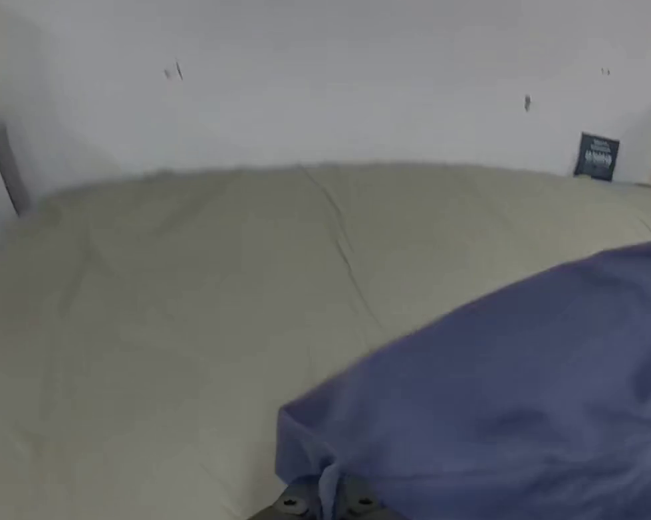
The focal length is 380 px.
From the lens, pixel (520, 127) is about 999 mm away.
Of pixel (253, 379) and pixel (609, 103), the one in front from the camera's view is pixel (253, 379).
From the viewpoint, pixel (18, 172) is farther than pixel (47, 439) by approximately 698 mm.
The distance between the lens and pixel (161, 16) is 814 mm.
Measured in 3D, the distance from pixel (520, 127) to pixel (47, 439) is 1265 mm.
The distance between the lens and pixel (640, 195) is 876 mm.
